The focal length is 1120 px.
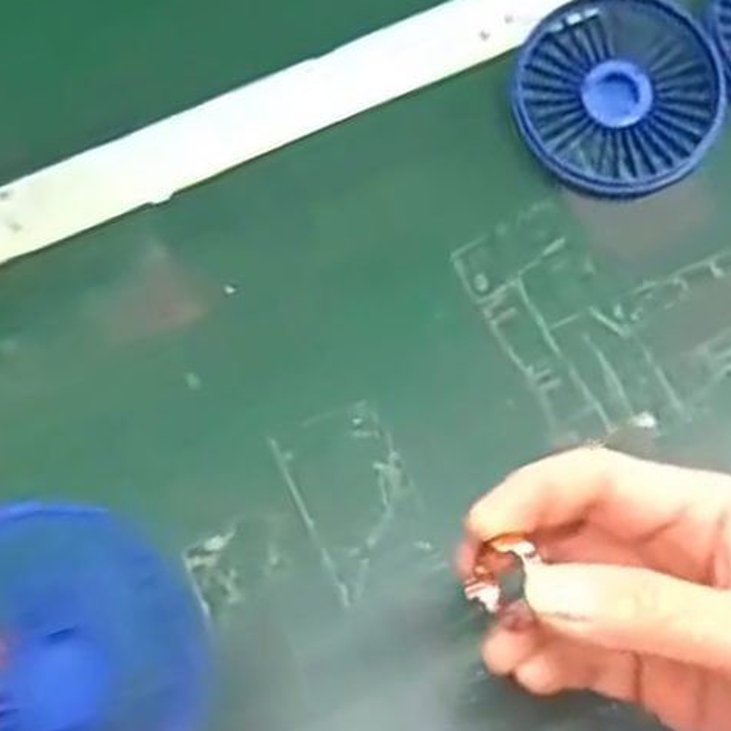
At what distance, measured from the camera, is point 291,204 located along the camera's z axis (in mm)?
492

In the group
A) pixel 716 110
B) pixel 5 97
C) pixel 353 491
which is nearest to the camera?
pixel 353 491

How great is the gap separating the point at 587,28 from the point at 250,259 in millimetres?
173

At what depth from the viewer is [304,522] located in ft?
1.426

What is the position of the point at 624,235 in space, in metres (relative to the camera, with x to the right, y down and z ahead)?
(0.109, -0.053, 0.486)

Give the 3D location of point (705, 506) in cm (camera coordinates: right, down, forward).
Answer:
(9.7, 4.0, 31.4)

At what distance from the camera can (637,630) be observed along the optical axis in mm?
279

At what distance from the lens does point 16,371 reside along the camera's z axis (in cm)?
46.3

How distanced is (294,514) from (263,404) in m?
0.049

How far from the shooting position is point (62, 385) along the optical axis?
1.511 ft

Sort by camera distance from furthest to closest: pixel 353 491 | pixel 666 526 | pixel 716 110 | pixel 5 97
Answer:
pixel 5 97 > pixel 716 110 > pixel 353 491 > pixel 666 526

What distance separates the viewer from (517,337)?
0.463m

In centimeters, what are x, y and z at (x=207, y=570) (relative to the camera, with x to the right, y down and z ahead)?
(-6.1, 7.9, 42.7)

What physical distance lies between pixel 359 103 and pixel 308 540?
0.648 feet

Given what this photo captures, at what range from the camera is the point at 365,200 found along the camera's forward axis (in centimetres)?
49.0

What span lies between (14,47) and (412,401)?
0.628 metres

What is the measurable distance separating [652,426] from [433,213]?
0.422 feet

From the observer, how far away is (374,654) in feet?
1.355

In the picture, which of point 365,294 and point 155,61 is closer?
point 365,294

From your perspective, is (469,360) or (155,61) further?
(155,61)

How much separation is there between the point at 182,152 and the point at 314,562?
196mm

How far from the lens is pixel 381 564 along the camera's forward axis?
42.7cm
